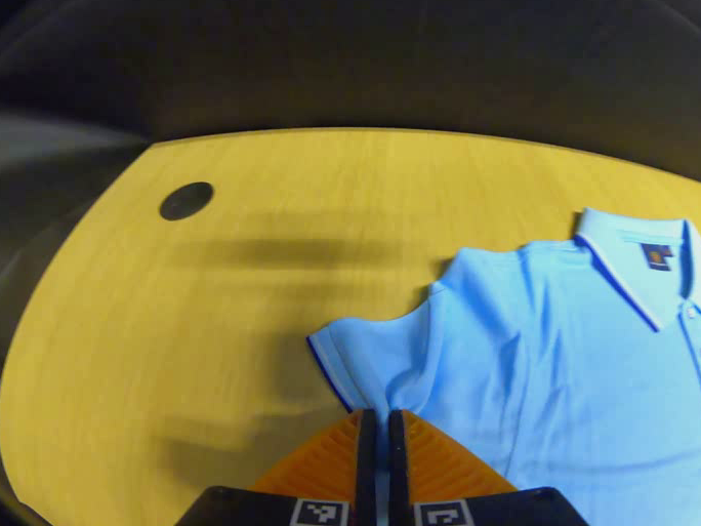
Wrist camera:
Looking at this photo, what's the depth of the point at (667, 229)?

Maybe 20.2 cm.

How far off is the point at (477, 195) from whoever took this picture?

It's roughly 24.4 cm from the lens.

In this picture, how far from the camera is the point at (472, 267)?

Estimated at 17.8 cm.

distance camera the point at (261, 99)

Approximately 27.4 cm.

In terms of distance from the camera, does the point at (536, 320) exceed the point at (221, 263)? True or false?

false

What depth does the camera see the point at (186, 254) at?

It's about 21.9 cm away.

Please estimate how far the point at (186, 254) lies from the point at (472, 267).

They're about 19.3 cm apart.

